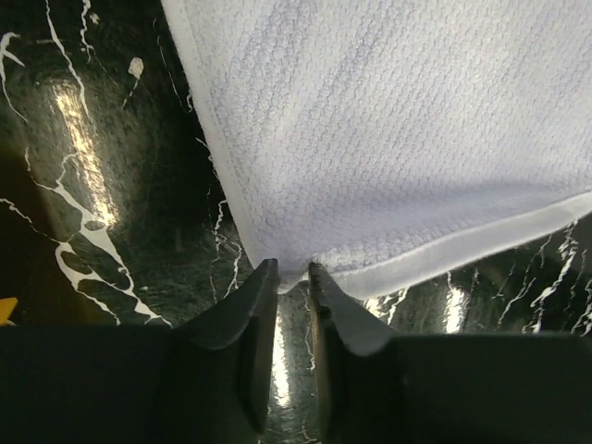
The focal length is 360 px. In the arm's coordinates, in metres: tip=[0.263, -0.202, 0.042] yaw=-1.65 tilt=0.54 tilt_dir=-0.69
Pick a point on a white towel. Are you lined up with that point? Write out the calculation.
White towel: pixel (398, 141)
Where the gripper would land: (284, 258)
Error right in the picture ≈ 0.059 m
Error up in the picture ≈ 0.047 m
Picture right, in the arm's axes = (cos(yaw), sin(yaw)) = (cos(-1.65), sin(-1.65)) = (-0.079, -0.997)
Picture up, in the arm's axes = (-sin(yaw), cos(yaw)) = (0.997, -0.079)
Move = error right * picture right + error up * picture up = 0.059 * (-0.079, -0.997) + 0.047 * (0.997, -0.079) = (0.042, -0.063) m
Goal = tip + move = (0.263, -0.202) + (0.042, -0.063) = (0.305, -0.265) m
Length of the move = sqrt(0.042^2 + (-0.063)^2) = 0.076 m
Lined up (within 0.02 m)? 0.076 >= 0.02, so no
